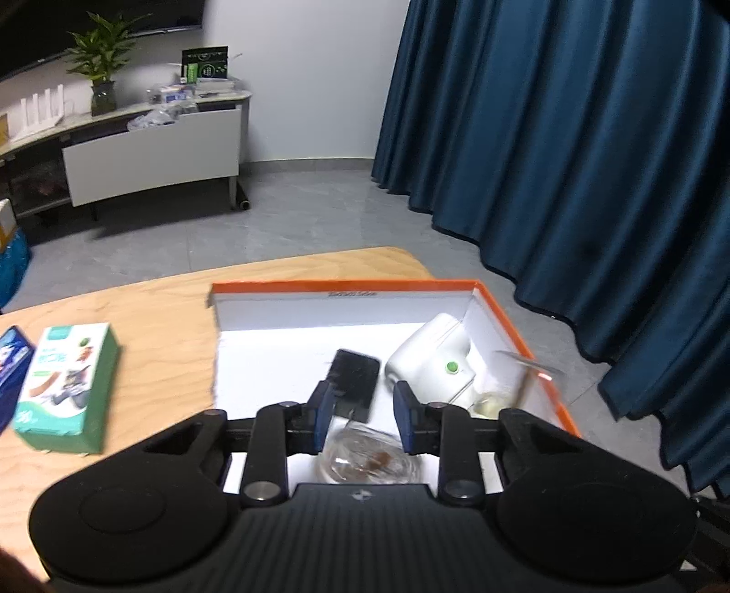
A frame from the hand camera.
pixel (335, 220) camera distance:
1.19 m.
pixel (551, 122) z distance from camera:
0.75 m.
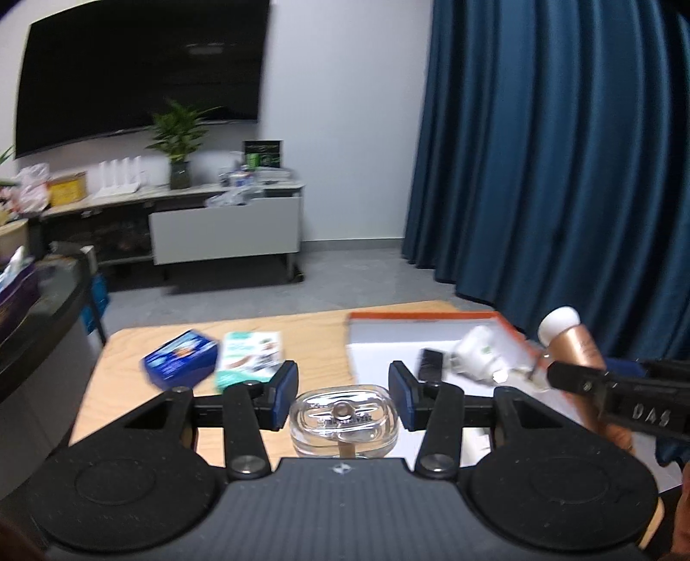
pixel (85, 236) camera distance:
0.97 m.
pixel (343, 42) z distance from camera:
1.23 m.
